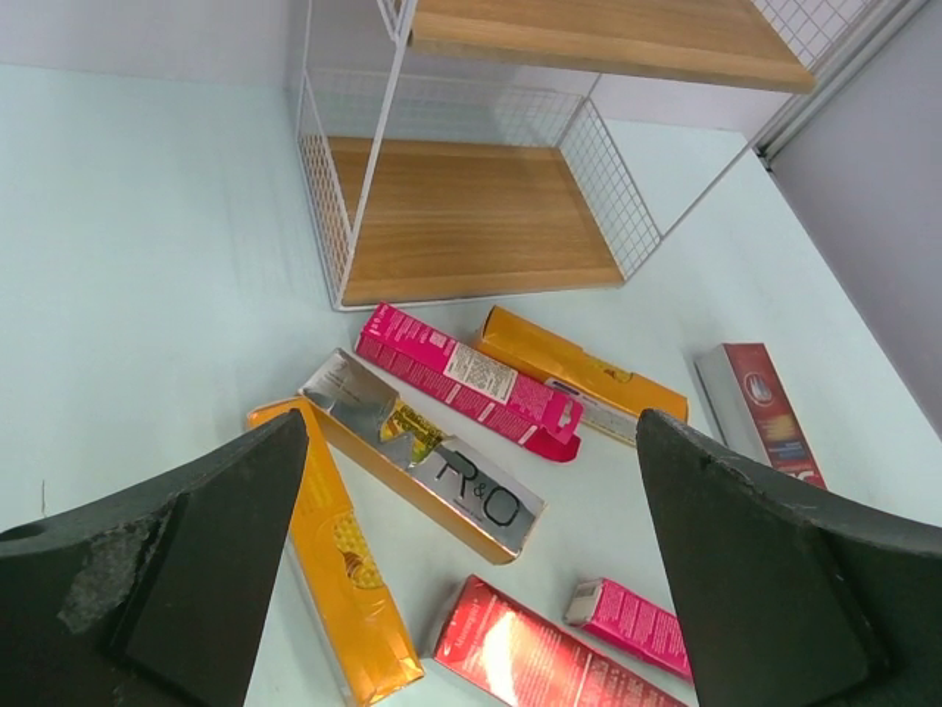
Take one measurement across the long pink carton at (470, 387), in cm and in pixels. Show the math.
Physical span: about 4.8 cm
Opposite edges: (459, 411), (486, 357)
Span in the image = sqrt((486 - 459)^2 + (411 - 357)^2) = 60 px
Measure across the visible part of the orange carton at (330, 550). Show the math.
Physical span: about 3.9 cm
Opposite edges: (299, 562), (364, 539)
Span in the image = sqrt((364 - 299)^2 + (562 - 539)^2) = 69 px
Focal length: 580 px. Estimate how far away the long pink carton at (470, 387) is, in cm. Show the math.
Distance from the camera = focal length * physical span / span in the image = 580 * 4.8 / 60 = 46.4 cm
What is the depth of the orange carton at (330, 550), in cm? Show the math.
Distance from the camera = focal length * physical span / span in the image = 580 * 3.9 / 69 = 32.8 cm
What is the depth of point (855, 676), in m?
0.067
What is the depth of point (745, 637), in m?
0.090
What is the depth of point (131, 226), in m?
0.447
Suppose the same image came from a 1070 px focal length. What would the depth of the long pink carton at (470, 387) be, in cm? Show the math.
Distance from the camera = focal length * physical span / span in the image = 1070 * 4.8 / 60 = 85.6 cm
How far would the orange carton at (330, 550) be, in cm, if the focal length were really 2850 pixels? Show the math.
Distance from the camera = focal length * physical span / span in the image = 2850 * 3.9 / 69 = 161.1 cm
